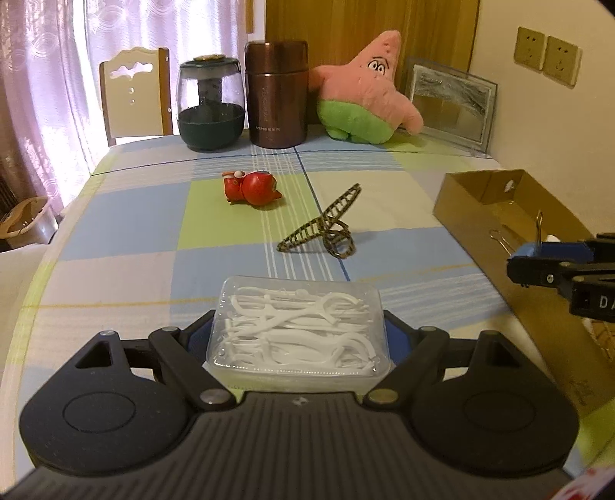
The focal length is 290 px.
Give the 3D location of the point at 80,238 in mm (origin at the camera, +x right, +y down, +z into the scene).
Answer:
(-290, -7, 300)

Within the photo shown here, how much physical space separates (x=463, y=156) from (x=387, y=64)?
250 mm

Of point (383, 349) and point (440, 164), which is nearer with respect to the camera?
point (383, 349)

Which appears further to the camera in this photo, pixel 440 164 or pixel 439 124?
pixel 439 124

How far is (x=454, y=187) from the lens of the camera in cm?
30.8

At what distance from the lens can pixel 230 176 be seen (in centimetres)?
34.9

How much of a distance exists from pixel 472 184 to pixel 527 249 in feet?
0.740

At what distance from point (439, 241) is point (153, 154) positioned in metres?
0.496

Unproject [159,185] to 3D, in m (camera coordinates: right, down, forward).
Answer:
(-0.212, -0.088, 0.391)

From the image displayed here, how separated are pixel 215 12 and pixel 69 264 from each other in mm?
1258

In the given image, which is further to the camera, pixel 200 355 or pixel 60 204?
pixel 60 204

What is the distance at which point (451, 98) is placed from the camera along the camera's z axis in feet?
1.652

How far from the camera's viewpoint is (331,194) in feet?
1.281

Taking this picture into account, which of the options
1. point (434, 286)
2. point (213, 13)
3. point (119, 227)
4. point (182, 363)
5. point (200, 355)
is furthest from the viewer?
point (213, 13)

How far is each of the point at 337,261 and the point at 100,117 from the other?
1442mm

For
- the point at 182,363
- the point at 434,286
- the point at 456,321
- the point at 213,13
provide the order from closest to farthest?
1. the point at 182,363
2. the point at 456,321
3. the point at 434,286
4. the point at 213,13

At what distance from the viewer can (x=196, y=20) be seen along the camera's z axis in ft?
3.125

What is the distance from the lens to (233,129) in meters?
0.470

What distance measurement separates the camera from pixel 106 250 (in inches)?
11.41

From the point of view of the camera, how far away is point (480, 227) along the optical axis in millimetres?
277

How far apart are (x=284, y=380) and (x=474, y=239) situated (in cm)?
28.5

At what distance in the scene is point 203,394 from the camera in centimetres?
6.0

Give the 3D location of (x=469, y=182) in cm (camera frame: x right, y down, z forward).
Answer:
(23.4, -8.5, 34.0)
